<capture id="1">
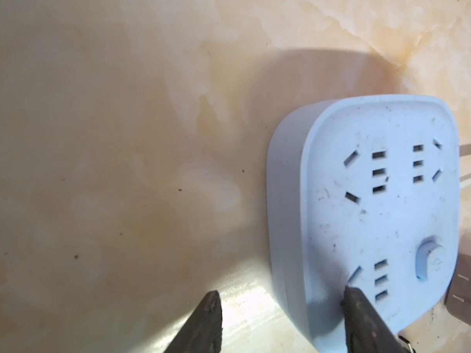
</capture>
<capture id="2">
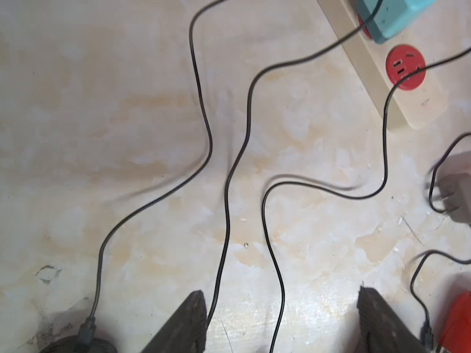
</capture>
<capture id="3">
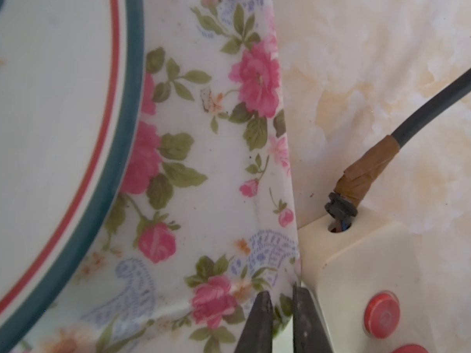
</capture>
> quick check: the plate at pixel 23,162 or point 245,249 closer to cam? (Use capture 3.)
plate at pixel 23,162
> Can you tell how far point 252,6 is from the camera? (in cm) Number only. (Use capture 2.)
22.4
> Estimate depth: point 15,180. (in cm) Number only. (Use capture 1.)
8.7
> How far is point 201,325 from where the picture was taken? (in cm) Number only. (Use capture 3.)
10.6
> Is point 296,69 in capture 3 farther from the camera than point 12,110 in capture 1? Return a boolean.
true
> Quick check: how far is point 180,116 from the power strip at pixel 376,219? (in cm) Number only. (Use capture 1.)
8.5
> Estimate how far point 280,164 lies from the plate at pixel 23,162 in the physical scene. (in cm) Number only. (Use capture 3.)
7.4
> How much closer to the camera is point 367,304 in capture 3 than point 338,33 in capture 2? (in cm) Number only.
12.5
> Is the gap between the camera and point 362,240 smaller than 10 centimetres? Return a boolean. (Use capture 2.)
false
